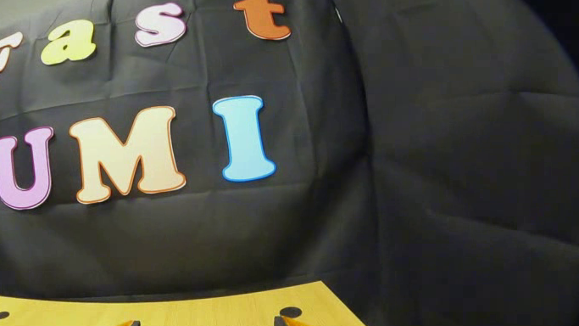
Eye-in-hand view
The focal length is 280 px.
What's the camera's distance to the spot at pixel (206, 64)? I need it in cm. Roughly 86.3 cm from the viewpoint.
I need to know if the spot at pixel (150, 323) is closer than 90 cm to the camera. Yep.
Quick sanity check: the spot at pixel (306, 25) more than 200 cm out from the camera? Nope.
